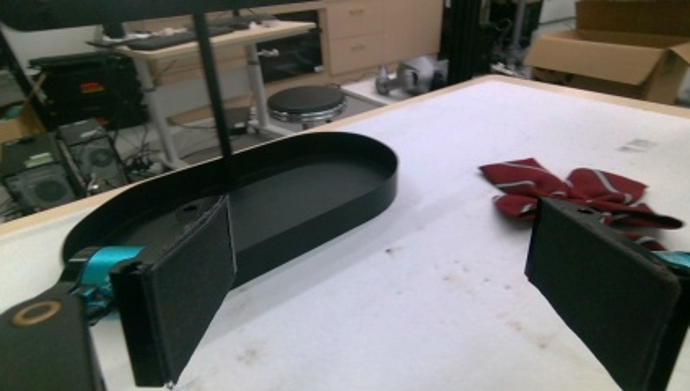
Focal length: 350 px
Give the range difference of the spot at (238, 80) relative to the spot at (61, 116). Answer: About -0.36 metres.
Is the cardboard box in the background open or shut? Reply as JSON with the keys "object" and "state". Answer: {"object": "cardboard box", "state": "open"}
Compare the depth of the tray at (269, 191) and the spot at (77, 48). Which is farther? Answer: The spot at (77, 48).
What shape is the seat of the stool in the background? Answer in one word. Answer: Round
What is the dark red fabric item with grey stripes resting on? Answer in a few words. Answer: The white tabletop
